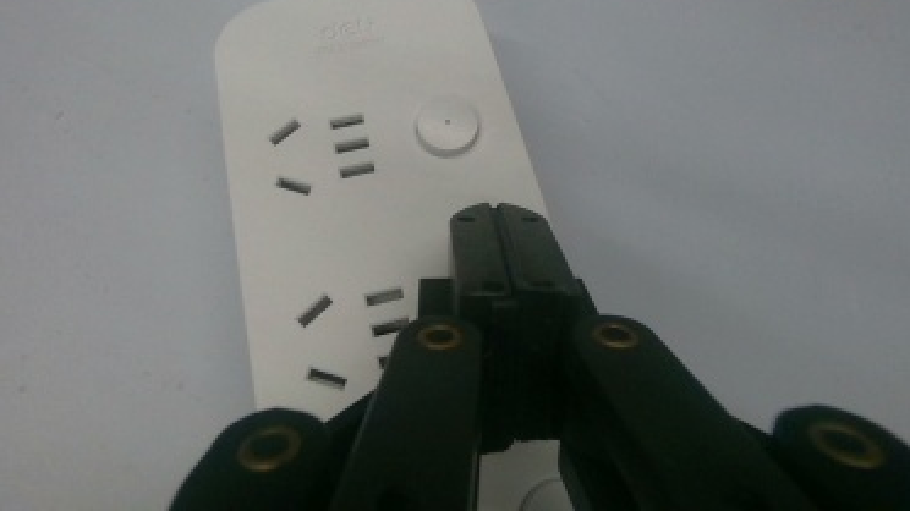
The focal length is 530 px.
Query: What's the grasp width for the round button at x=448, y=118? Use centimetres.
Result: About 1.4 cm.
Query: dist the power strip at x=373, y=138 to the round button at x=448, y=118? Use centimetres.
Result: About 1.8 cm.
